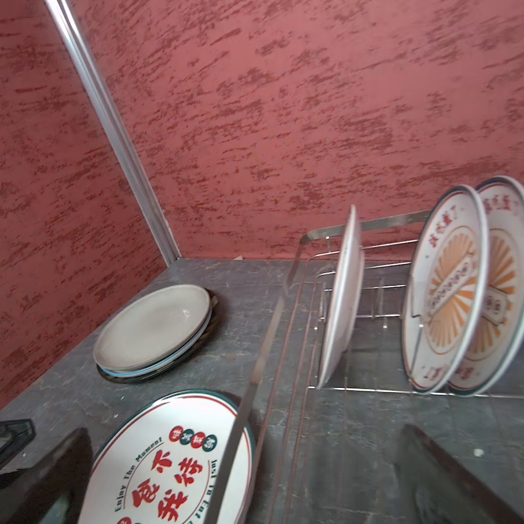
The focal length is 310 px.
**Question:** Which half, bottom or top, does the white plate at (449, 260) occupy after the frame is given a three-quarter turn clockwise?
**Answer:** top

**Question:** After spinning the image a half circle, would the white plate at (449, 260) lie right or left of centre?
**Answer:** left

